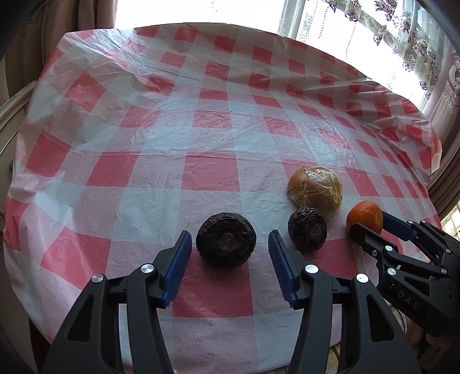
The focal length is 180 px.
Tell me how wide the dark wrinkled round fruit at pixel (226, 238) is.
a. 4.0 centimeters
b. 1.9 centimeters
a
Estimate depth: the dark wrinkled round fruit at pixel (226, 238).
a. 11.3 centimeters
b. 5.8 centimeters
a
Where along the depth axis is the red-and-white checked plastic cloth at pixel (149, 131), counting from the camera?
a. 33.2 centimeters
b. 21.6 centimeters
b
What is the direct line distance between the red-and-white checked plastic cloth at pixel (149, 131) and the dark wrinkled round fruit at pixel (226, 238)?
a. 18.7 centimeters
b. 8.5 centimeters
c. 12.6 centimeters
a
